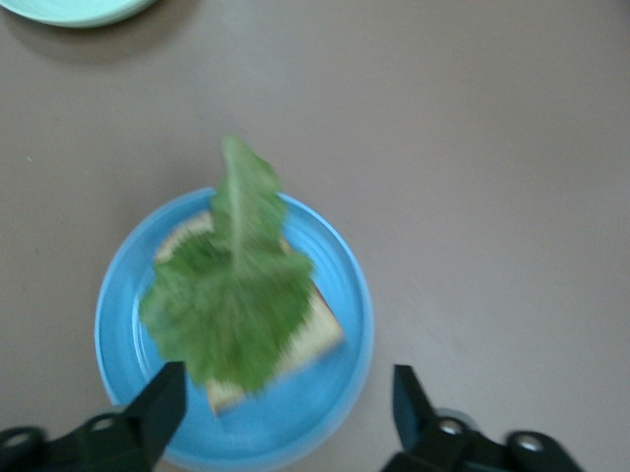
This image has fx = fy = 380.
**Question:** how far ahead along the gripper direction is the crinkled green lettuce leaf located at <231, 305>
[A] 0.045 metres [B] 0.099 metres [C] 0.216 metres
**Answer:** [B] 0.099 metres

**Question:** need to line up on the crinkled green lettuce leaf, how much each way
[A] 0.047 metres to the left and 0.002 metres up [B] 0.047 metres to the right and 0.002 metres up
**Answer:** [A] 0.047 metres to the left and 0.002 metres up

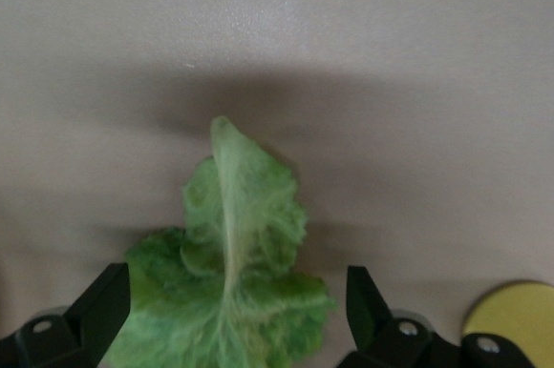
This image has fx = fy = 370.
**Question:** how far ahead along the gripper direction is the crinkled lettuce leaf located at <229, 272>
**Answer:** 0.011 metres.

